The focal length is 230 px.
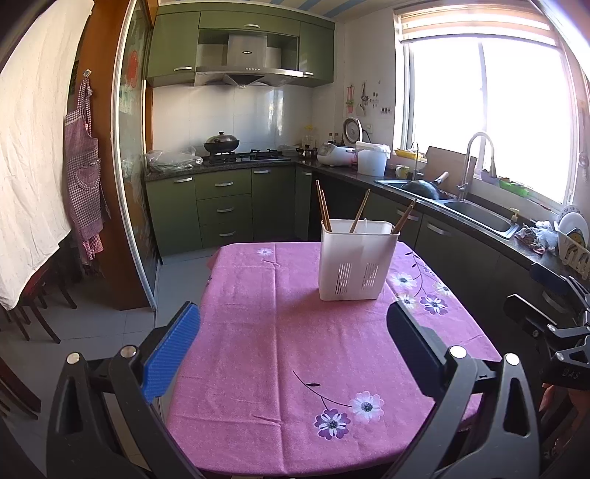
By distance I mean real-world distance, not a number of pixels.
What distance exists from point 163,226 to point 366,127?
1.93m

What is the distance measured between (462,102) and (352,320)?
1.62 meters

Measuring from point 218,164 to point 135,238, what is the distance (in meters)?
0.88

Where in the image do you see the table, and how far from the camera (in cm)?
(280, 354), 33.3 cm

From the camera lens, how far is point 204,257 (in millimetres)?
1921

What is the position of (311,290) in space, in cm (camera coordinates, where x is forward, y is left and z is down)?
(48.3, -4.1, 10.7)

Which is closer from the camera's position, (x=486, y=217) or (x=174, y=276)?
(x=486, y=217)

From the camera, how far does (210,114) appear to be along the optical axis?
1.86 metres

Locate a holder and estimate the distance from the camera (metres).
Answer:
(356, 271), 0.416 metres

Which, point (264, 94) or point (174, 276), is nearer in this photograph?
point (174, 276)

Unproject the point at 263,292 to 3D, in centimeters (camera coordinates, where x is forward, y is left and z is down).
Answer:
(47.6, 6.2, 10.8)

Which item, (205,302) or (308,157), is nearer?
(205,302)

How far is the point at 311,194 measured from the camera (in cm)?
177.0

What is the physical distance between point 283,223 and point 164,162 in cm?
120.4

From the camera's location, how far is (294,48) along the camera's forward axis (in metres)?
1.59

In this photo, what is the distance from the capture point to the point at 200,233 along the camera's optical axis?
1816 millimetres

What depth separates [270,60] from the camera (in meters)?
1.83

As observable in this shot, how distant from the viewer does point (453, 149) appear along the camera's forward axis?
3.930 feet

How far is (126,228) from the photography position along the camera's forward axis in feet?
3.29
